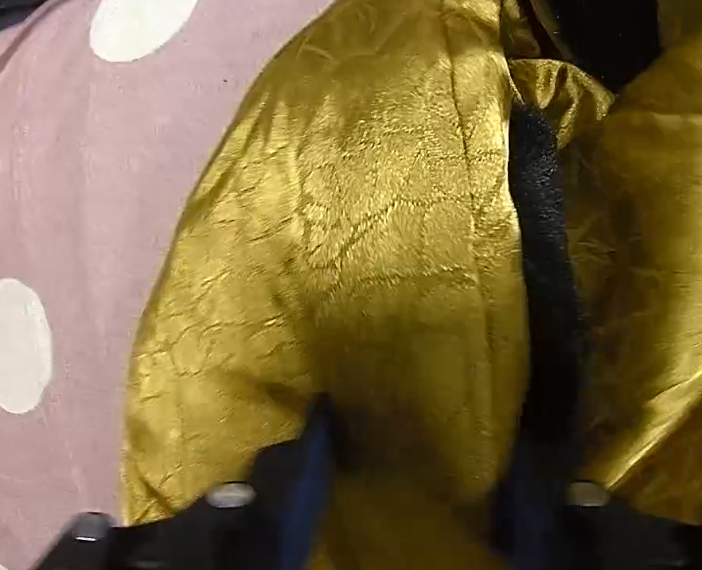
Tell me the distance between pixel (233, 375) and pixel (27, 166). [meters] 0.202 m.
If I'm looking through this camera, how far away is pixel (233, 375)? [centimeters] 11.4 cm.
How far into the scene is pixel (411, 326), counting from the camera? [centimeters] 9.9 cm.
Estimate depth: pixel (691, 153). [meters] 0.086 m.
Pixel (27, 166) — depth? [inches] 8.6 in.
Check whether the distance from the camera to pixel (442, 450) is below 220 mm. Yes.
